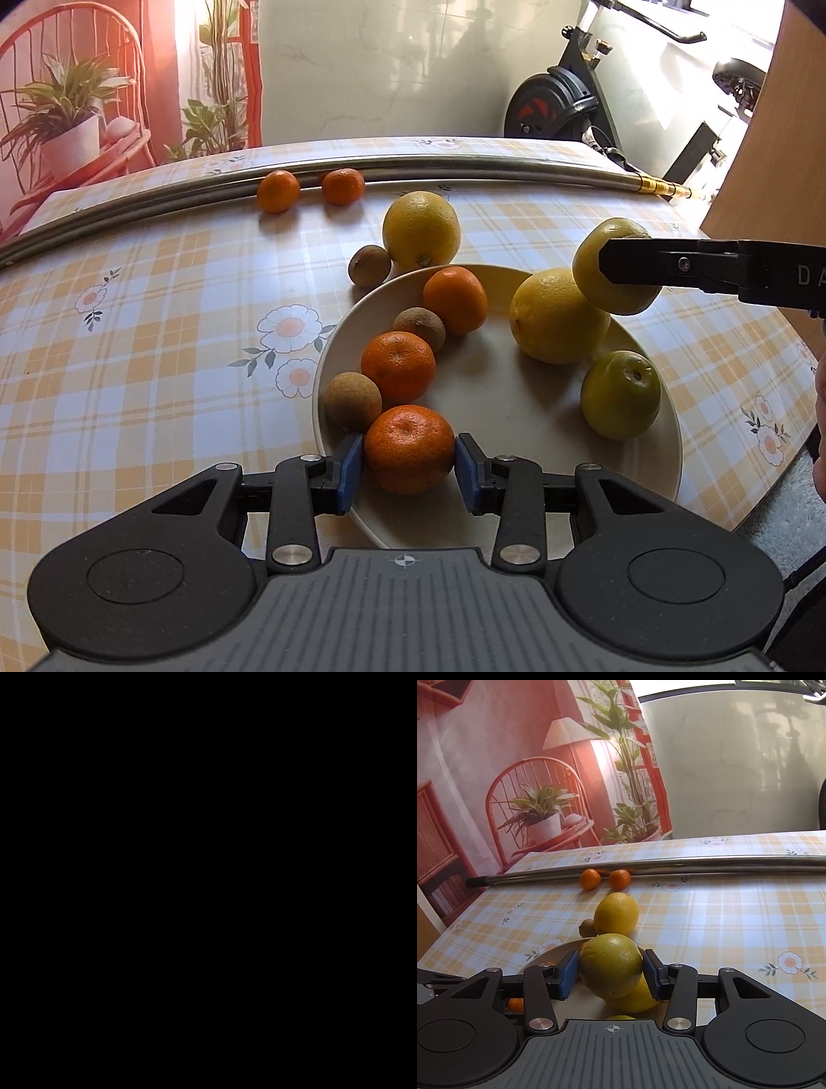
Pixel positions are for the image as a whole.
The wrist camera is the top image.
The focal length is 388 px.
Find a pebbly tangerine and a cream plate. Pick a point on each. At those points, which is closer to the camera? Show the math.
Pebbly tangerine: pixel (410, 448), depth: about 13.1 cm
Cream plate: pixel (666, 466), depth: about 16.3 cm
Comparison: 13.1 < 16.3
Closer: pebbly tangerine
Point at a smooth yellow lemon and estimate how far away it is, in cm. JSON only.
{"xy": [555, 318], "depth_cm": 19.2}
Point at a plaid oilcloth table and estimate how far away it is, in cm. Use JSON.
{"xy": [156, 362], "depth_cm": 19.8}
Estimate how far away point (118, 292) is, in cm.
23.2
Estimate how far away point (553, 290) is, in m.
0.196
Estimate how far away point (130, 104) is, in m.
0.504
